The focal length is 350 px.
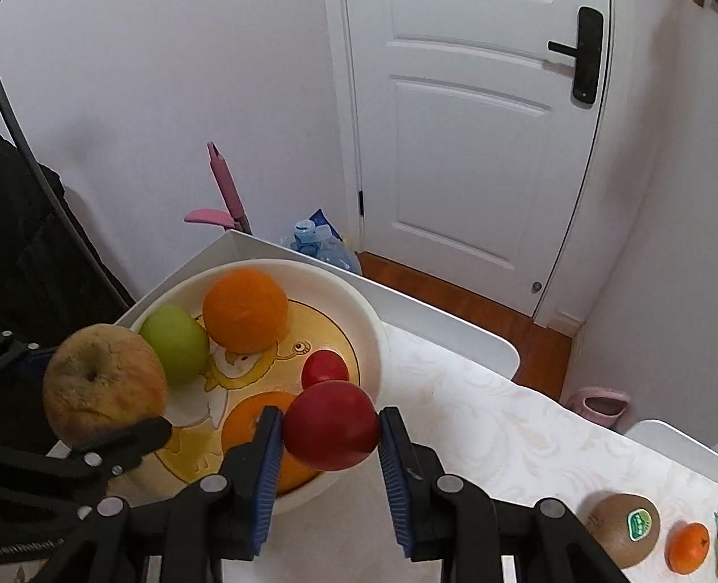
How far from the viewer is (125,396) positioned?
0.410 feet

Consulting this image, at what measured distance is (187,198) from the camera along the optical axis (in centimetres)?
72.7

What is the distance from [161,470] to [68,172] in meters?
0.596

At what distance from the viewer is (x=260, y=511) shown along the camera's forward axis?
0.066 metres

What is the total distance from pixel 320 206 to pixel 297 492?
1144mm

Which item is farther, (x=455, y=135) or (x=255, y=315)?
(x=455, y=135)

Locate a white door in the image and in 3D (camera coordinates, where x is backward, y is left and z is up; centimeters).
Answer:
[469,113], at (-88.8, -32.8, 52.5)

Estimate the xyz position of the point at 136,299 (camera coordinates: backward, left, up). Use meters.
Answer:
(-0.687, 0.510, -0.007)

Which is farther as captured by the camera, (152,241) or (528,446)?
(152,241)

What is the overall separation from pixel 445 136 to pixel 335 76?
41.0cm

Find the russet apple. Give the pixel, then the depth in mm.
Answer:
(103, 383), 123 mm

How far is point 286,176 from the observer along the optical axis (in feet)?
3.293

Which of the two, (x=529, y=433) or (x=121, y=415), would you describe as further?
(x=529, y=433)

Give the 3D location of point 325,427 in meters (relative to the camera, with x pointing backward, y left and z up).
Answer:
(-0.098, 0.010, -0.041)

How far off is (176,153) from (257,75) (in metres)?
0.308

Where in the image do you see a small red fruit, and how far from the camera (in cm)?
(331,425), 9.9 cm

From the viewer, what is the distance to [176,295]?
0.838 ft

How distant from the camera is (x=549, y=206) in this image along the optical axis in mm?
924

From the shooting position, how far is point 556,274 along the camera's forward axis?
3.429 ft

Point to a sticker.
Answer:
(640, 525)

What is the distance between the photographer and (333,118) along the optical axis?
108.8 centimetres
